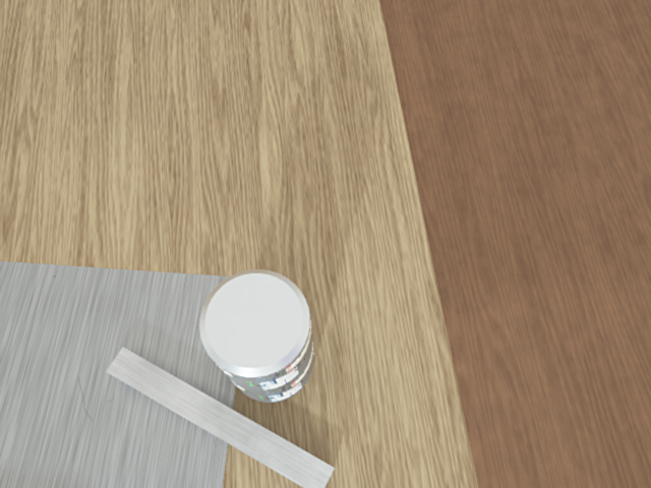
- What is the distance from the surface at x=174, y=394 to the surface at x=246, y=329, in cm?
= 13
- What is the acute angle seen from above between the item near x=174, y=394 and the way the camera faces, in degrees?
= 62
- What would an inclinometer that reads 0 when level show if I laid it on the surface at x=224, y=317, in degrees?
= 0
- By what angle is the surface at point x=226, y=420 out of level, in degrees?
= 0
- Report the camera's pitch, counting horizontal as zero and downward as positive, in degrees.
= 67
